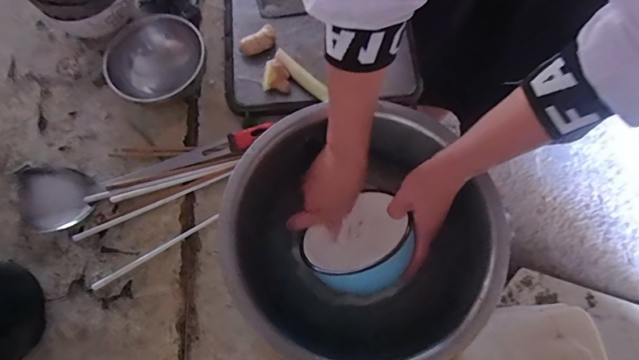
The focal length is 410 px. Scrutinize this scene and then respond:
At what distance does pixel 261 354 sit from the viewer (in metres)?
0.515

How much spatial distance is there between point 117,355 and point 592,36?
2.033ft

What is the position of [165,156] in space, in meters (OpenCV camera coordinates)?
(-0.224, -0.034, 0.590)

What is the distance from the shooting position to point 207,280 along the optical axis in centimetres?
54.5

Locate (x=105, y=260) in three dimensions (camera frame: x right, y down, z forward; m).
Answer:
(-0.290, 0.109, 0.548)

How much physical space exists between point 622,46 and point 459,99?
22.43 inches

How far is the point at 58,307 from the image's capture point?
531 mm

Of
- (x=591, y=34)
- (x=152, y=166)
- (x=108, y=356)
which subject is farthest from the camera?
(x=152, y=166)

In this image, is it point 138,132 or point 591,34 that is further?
point 138,132

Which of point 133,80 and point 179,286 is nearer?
point 179,286

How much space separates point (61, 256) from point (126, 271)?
0.095 m

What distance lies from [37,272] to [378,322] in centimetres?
46.0

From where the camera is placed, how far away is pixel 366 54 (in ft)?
1.247

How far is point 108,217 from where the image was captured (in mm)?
567

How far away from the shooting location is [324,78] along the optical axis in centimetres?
64.0

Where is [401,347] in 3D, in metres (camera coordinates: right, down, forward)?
(0.088, 0.180, 0.436)

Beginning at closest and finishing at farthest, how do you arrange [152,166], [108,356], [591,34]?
[591,34]
[108,356]
[152,166]

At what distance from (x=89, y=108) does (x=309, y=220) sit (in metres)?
0.395

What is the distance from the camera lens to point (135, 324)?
526 mm

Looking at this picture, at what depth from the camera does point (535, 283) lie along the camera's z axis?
105.3cm

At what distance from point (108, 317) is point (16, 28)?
20.31 inches

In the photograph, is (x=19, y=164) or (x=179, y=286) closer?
(x=179, y=286)

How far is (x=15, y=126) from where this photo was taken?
2.048 feet
